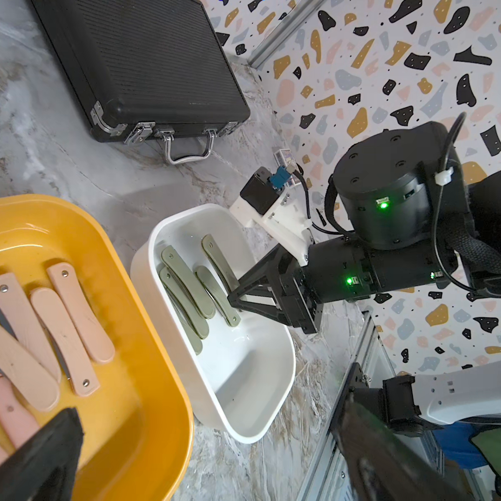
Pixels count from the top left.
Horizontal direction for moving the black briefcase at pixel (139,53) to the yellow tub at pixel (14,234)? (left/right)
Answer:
Left
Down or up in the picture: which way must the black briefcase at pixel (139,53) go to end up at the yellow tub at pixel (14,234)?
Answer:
Down
